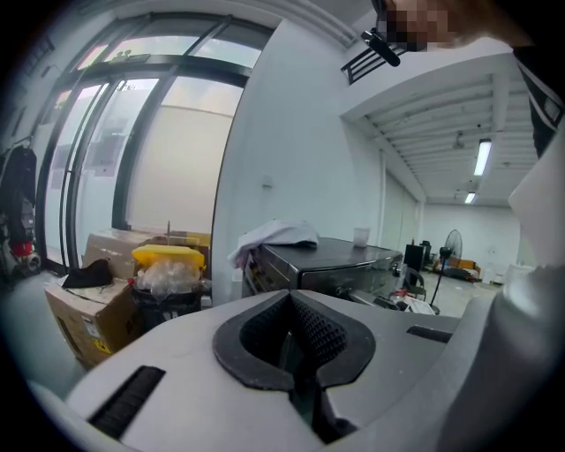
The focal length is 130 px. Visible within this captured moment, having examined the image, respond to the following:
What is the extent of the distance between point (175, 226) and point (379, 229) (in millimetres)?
2822

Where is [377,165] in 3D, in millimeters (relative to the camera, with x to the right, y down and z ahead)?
(1580, -1003, 1931)

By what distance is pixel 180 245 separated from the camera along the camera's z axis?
44.14 inches

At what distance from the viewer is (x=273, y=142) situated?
3.583 feet

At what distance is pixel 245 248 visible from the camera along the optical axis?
0.41 m

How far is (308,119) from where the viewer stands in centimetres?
123.1

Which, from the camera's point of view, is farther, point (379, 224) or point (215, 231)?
point (379, 224)

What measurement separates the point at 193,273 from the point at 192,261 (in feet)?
0.28

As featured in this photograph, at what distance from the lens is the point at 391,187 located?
2.62 m

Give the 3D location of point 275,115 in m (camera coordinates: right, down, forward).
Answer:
(-0.092, -1.036, 1.067)

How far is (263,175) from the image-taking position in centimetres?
108.7

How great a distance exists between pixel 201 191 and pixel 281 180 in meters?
0.76

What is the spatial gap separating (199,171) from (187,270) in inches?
37.31

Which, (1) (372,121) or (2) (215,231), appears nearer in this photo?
(2) (215,231)

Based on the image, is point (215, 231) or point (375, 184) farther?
point (375, 184)

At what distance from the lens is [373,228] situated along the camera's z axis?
1.97 m

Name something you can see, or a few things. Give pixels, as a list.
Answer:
- machine (327, 265)

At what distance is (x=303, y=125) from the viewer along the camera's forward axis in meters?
1.21
